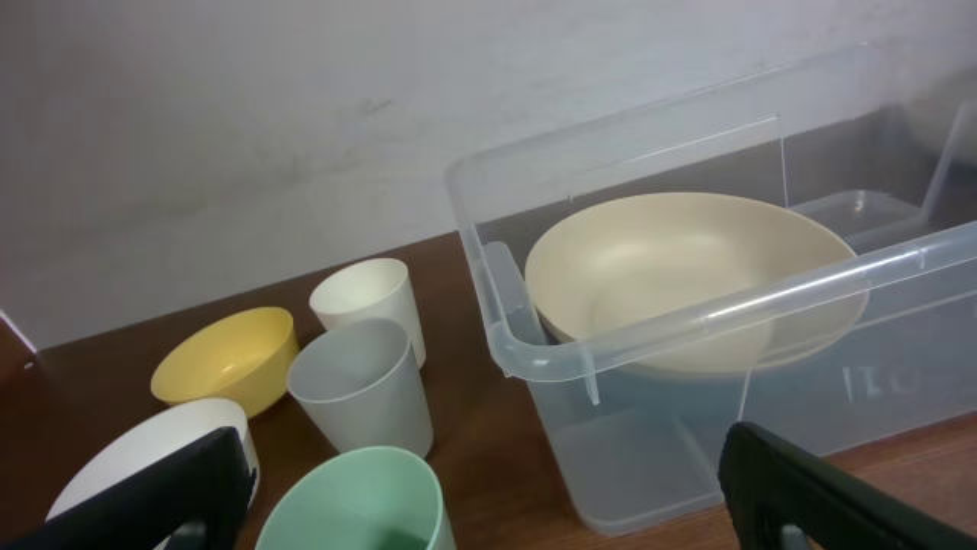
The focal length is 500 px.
Question: Quick check: fingertips to the white bowl located at [185, 422], along the approach axis, how far? (Unit: cm)
Answer: 20 centimetres

Question: Gripper frame: the teal cup's up/down offset from the tool axis? (Unit: cm)
Answer: down: 13 centimetres

Question: Give the depth of the teal cup relative to the camera. (Unit: cm)
Answer: 23 centimetres

Question: Right or left: which way to slide the gripper toward the teal cup?
Answer: left

